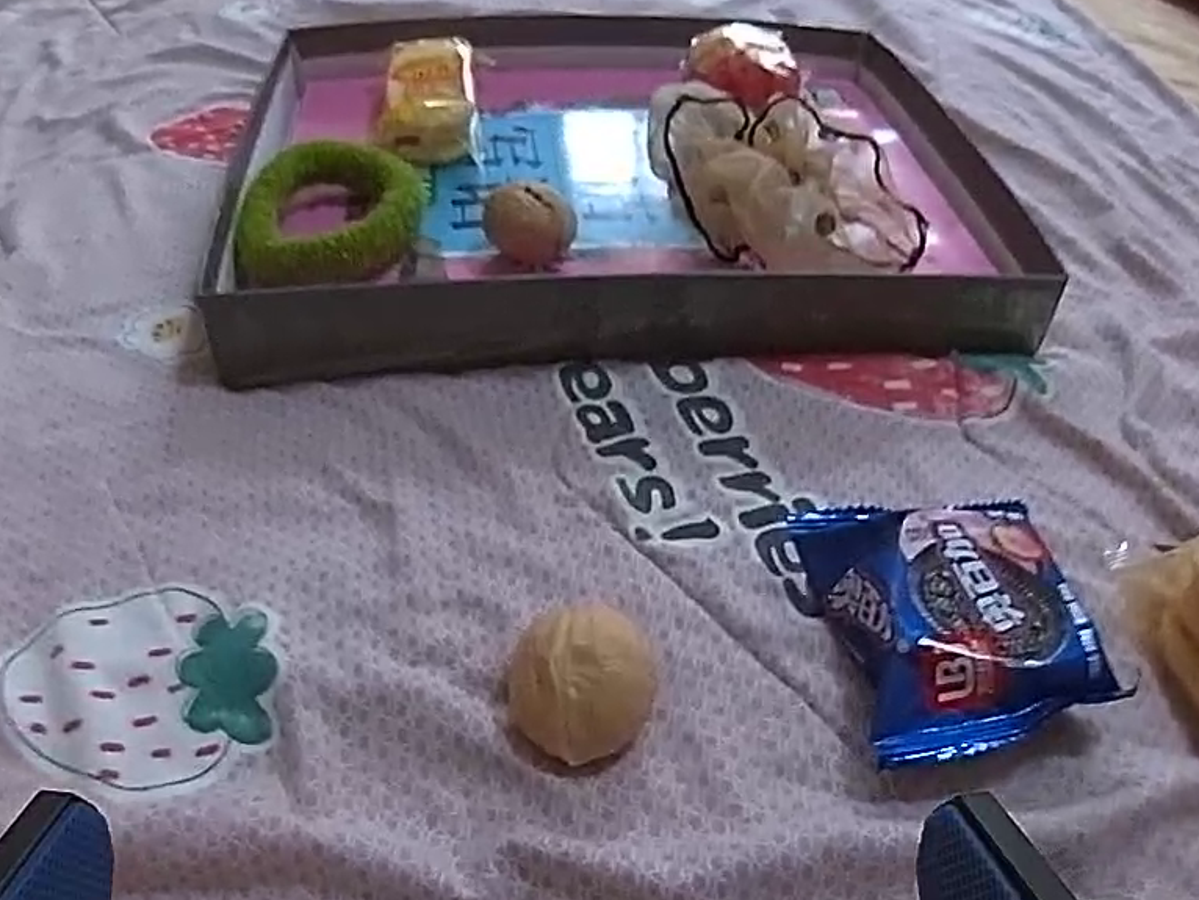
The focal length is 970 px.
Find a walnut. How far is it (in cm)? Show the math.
Location: (583, 686)
Edges: (582, 603), (582, 769)
Span in the image = 769 - 603 = 166 px
Real span ≈ 3.7 cm
Depth = focal length * real span / span in the image = 970 * 3.7 / 166 = 21.6 cm
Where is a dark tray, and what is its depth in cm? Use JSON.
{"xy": [634, 329], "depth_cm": 30.8}
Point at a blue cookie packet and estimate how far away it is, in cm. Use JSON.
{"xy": [966, 626], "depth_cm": 20.4}
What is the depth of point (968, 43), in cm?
50.8
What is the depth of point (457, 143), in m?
0.386
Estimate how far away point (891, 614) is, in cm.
20.8
